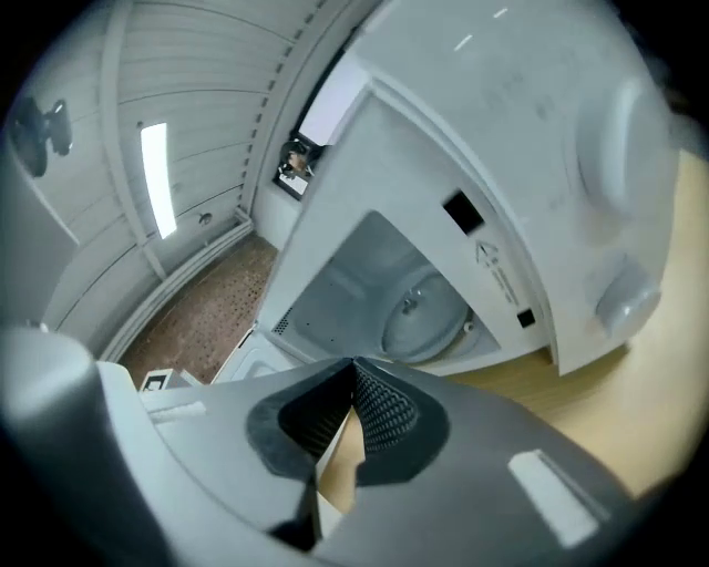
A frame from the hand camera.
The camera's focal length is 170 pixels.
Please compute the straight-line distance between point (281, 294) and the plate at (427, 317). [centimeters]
~19.3 cm

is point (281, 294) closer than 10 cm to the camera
no

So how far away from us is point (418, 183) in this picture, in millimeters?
About 67 mm from the camera.

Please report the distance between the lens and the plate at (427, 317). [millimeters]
About 225 mm from the camera.

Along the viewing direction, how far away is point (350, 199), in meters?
Close to 0.083 m.

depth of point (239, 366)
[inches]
9.2 in from the camera.

